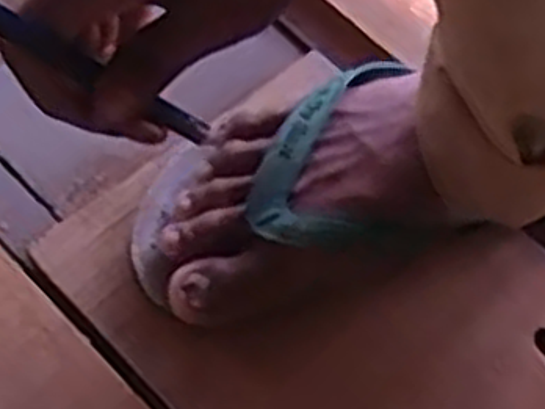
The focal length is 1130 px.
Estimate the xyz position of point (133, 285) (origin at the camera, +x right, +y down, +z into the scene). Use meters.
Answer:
(-0.066, 0.039, 0.533)

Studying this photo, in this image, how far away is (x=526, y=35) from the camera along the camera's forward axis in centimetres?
35.6

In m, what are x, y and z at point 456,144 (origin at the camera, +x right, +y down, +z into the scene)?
(0.074, -0.024, 0.459)

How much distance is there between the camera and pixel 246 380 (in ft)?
1.701

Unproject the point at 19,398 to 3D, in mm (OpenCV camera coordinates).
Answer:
(-115, 89, 508)

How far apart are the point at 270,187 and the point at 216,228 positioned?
0.031 meters

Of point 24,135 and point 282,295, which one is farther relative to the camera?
point 24,135

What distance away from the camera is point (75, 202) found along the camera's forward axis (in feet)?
1.898

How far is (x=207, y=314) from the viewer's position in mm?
508

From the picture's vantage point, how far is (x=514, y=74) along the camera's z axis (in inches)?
14.50

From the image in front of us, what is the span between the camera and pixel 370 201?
0.499 m

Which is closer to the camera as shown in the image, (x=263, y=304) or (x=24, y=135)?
(x=263, y=304)

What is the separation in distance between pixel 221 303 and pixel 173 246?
35mm

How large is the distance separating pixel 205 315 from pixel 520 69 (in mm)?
201

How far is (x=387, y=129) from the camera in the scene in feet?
1.698

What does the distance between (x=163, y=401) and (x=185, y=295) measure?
0.050m

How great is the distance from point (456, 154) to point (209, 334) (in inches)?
5.79

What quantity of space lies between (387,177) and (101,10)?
15.3 centimetres

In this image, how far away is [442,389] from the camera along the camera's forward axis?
1.720ft

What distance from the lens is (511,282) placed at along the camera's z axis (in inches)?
21.44
